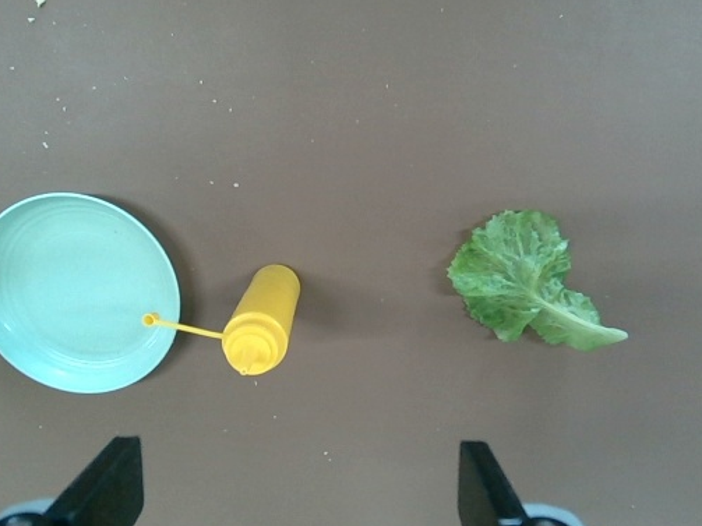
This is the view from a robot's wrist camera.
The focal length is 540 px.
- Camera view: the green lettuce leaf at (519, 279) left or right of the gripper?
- Right for the green lettuce leaf at (519, 279).
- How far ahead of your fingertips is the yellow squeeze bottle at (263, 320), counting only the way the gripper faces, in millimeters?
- Approximately 222 millimeters.
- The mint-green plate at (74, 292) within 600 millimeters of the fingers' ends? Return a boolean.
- True
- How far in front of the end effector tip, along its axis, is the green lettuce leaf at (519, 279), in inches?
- Roughly 13.3 inches ahead of the tips.
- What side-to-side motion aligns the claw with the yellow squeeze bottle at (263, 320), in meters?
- Just about 0.043 meters to the left.
